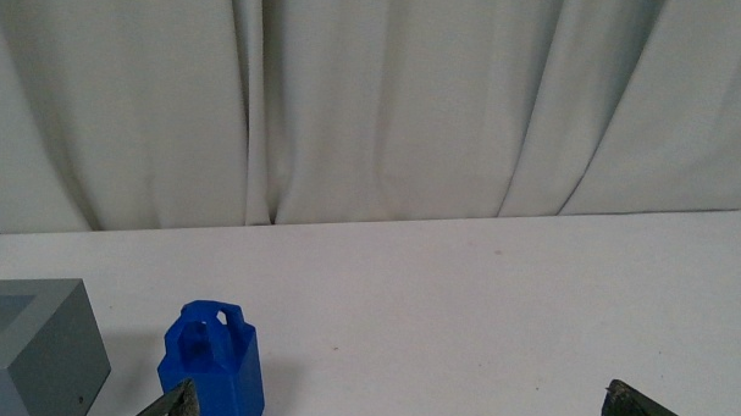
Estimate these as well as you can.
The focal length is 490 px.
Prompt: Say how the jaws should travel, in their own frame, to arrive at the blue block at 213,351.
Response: Move the gripper 3.3 inches left, 3.9 inches down and 5.4 inches forward.

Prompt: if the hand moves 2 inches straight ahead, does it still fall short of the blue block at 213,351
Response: Yes.

